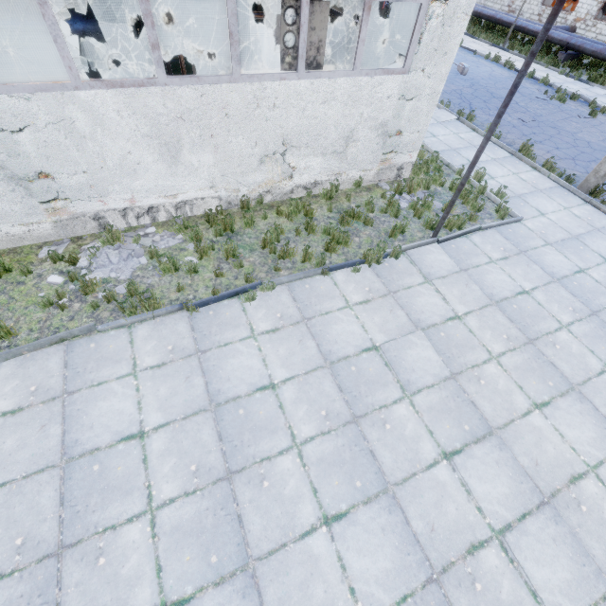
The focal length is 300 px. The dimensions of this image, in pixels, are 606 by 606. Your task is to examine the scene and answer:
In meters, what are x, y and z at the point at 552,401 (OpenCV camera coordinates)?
(4.30, 1.69, 5.22)

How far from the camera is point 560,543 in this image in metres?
3.96

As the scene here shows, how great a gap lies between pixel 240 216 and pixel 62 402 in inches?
204

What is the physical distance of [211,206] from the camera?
24.5 ft

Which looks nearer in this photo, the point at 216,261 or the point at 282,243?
the point at 216,261

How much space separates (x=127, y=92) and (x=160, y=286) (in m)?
3.39

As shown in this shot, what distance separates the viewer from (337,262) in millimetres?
6859

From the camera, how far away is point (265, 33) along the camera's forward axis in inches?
618

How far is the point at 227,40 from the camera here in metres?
5.47

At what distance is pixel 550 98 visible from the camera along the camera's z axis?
15.2 meters

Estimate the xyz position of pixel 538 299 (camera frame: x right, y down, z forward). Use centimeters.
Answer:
(518, -7, 667)

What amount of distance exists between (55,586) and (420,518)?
14.4 feet

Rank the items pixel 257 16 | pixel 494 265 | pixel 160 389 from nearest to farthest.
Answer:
pixel 160 389 → pixel 257 16 → pixel 494 265

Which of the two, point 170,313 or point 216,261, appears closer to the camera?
point 170,313

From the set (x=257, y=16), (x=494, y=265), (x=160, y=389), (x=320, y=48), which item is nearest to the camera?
(x=160, y=389)

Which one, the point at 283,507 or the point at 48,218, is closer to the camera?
the point at 283,507

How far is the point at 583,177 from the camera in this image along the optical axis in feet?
34.1

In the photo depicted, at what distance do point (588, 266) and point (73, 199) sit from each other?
38.9 ft

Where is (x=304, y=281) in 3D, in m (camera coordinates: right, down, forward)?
(0.03, -0.45, 6.43)

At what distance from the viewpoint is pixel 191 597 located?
340cm

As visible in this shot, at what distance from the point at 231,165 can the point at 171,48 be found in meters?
13.3

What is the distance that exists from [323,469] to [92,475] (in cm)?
309

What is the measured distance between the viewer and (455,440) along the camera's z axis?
15.4 ft
